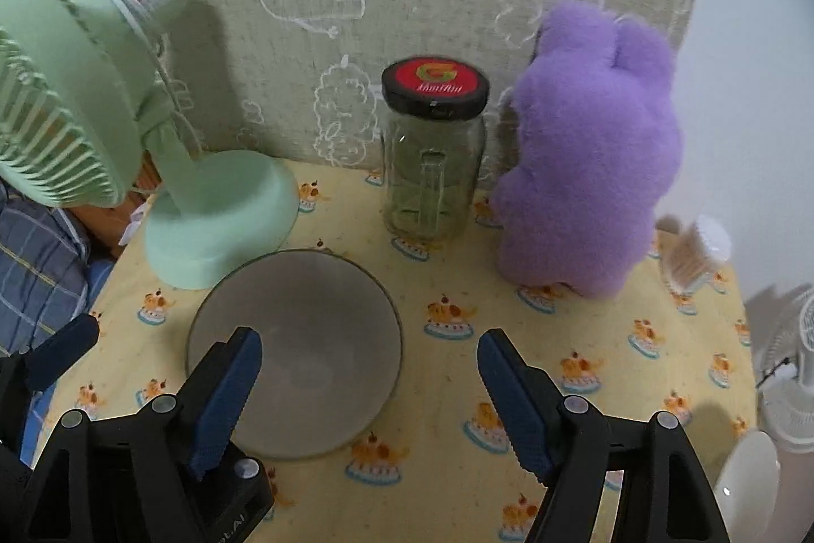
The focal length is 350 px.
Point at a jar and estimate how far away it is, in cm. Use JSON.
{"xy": [435, 99], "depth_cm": 18.9}
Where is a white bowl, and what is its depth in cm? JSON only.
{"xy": [325, 323], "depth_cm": 21.1}
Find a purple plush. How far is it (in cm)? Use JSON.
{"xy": [598, 129], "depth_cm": 17.2}
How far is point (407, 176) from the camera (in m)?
0.23
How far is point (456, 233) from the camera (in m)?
0.29
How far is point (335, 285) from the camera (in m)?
0.21
